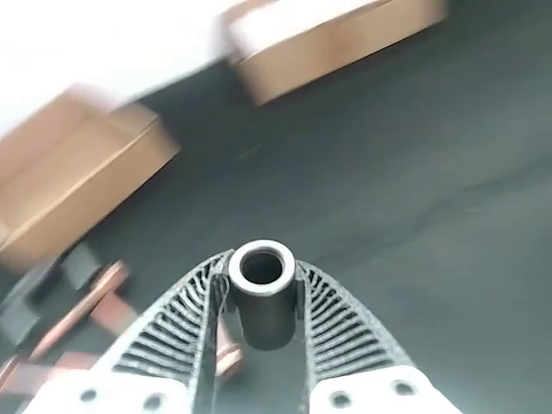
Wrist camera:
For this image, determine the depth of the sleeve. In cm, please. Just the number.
11.4
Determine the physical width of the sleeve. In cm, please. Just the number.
2.0
